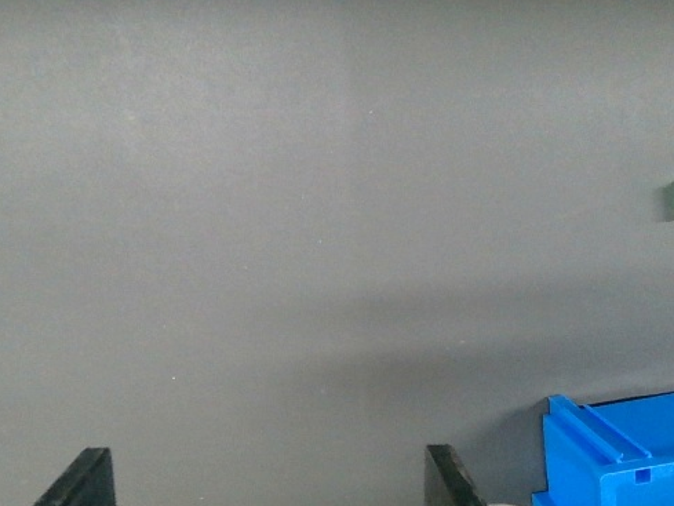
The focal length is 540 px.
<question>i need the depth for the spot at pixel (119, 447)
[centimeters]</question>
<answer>55.7 cm</answer>
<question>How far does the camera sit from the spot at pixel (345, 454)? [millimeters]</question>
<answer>580 mm</answer>
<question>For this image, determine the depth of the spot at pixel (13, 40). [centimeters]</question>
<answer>49.1 cm</answer>
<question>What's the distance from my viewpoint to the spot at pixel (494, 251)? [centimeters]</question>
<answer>56.2 cm</answer>
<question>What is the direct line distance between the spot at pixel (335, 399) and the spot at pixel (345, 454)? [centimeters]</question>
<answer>6.6 cm</answer>
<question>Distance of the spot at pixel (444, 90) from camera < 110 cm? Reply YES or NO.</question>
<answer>YES</answer>
